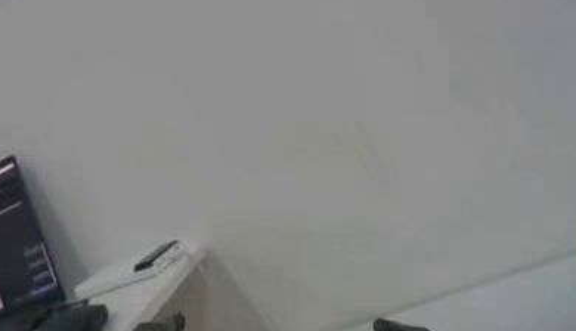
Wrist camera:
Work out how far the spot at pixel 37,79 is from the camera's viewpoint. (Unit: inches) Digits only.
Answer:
29.3
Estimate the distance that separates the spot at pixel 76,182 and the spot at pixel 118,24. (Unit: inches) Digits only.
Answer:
10.1
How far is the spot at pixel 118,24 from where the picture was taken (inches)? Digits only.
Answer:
27.9
